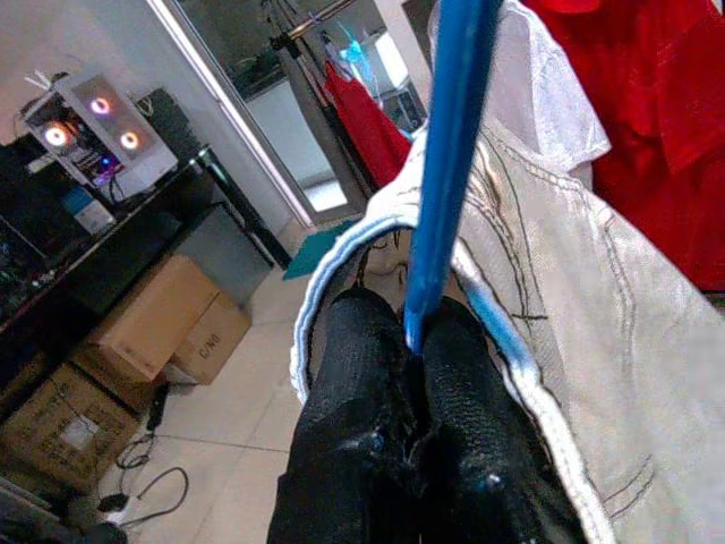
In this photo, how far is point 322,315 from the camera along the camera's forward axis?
0.299 ft

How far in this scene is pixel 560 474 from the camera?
0.064 metres

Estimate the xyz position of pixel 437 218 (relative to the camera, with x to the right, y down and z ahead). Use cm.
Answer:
(1.1, -0.6, 6.3)

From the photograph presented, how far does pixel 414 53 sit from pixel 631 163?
0.676 m

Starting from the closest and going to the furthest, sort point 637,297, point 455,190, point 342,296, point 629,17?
1. point 455,190
2. point 342,296
3. point 637,297
4. point 629,17

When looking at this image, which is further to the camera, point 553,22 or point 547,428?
point 553,22

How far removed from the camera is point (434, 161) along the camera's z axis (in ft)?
0.203

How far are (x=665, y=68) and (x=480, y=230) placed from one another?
605 mm

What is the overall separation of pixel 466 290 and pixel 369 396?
3.0 centimetres

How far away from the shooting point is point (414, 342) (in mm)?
75

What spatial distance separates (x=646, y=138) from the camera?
2.118 feet

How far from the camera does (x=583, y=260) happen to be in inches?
6.23

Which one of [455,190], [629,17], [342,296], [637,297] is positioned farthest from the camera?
[629,17]

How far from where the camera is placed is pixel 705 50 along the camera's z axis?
20.77 inches

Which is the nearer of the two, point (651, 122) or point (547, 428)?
point (547, 428)

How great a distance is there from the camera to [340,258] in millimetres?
88

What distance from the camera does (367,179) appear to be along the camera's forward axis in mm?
1008

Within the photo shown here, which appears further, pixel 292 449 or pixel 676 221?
pixel 676 221

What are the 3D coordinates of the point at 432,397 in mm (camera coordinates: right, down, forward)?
(10, 20, 67)

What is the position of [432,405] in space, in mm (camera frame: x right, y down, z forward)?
(10, 21, 66)
